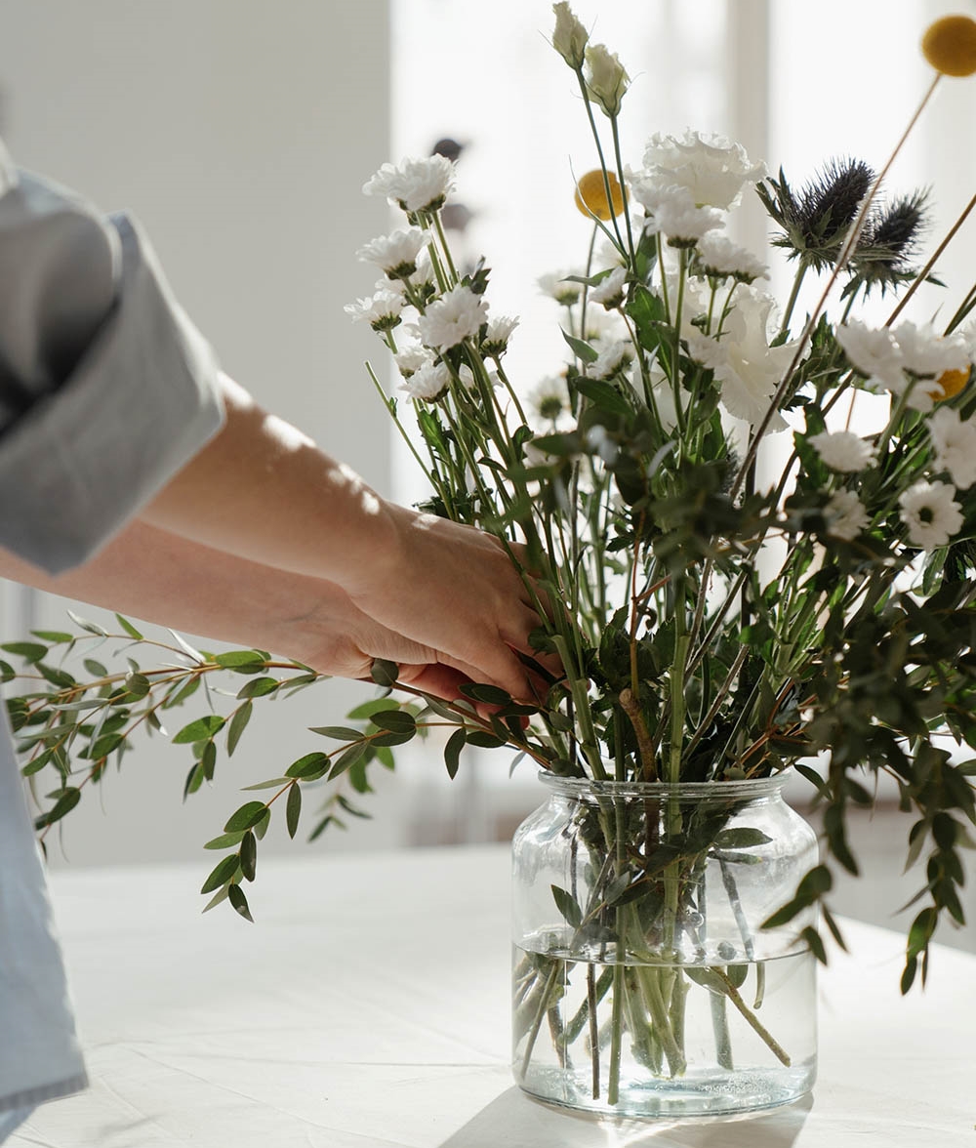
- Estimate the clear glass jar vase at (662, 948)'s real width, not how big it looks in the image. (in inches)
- Approx. 6.6 inches.
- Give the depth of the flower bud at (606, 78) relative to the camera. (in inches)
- Approx. 41.9 inches.
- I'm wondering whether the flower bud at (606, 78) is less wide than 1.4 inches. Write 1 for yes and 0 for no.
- 1
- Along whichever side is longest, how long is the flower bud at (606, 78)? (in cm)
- Approx. 4.0 centimetres.
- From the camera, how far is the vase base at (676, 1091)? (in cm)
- Approx. 108.4 centimetres.
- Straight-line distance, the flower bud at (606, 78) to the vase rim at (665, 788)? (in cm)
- Approx. 38.7 centimetres.
